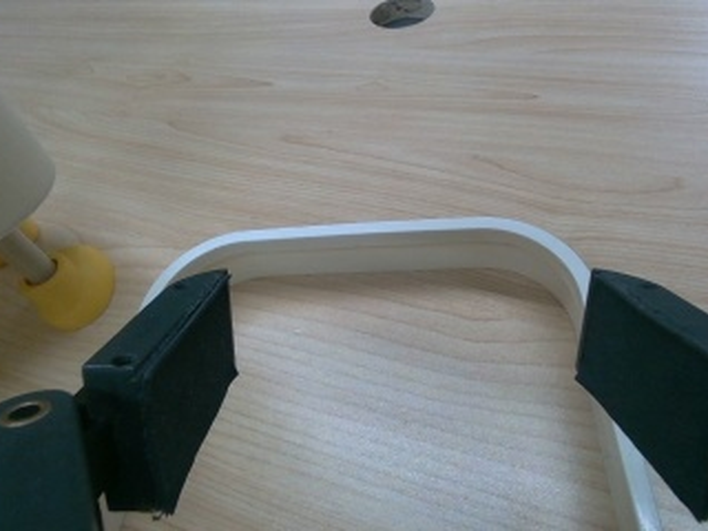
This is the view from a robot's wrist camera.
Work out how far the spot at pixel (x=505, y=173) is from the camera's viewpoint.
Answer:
9.6 in
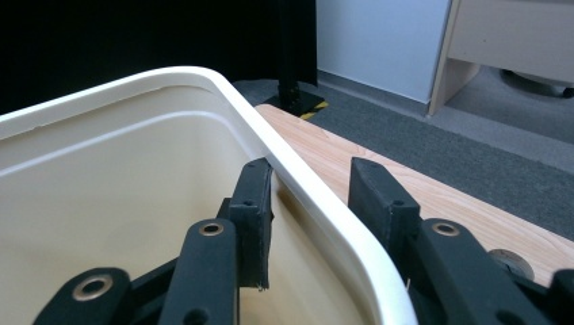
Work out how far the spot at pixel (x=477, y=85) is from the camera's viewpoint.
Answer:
65.4 in
